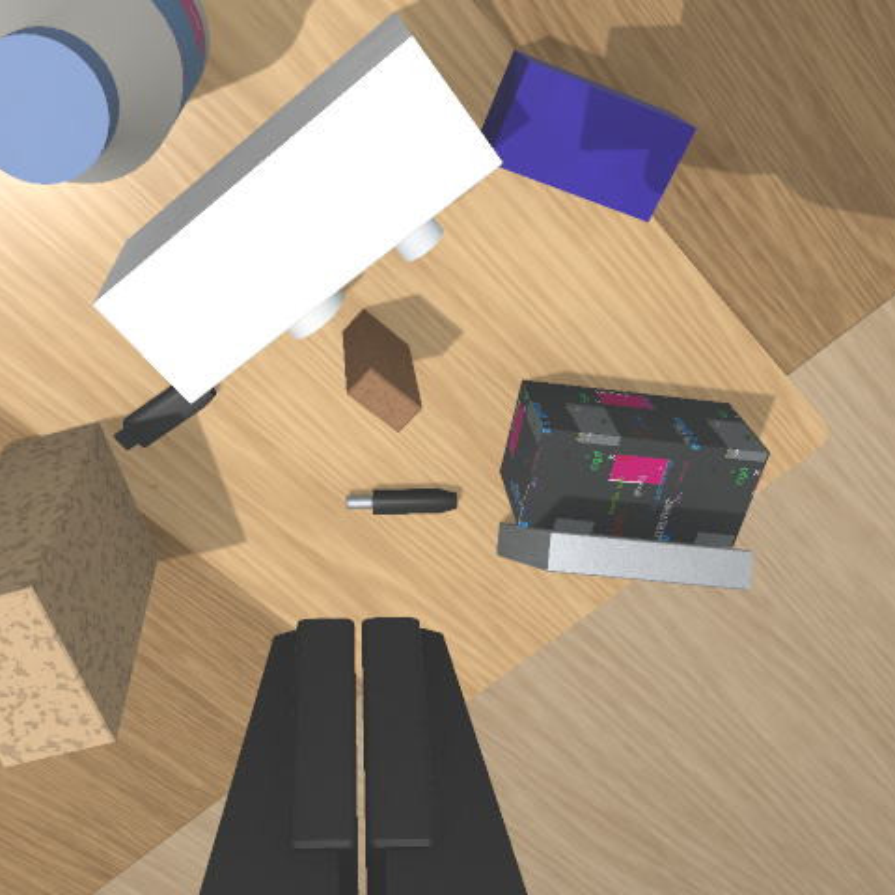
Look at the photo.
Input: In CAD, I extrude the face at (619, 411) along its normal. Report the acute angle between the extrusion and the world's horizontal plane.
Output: Approximately 0°.
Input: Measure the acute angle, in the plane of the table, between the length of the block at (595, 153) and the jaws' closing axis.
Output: Approximately 21°.
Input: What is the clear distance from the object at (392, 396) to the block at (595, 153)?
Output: Approximately 69 millimetres.
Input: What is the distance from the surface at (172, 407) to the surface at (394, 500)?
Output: Approximately 94 millimetres.
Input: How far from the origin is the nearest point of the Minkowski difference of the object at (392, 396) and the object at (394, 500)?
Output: Approximately 52 millimetres.
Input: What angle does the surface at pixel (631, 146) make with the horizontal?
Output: Approximately 0°.
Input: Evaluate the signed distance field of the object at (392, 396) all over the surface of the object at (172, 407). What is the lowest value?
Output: Approximately 53 millimetres.
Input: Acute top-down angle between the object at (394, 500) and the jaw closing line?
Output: Approximately 1°.
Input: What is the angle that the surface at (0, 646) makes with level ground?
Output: Approximately 0°.
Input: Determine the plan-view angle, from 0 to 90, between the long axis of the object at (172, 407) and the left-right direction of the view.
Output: Approximately 33°.
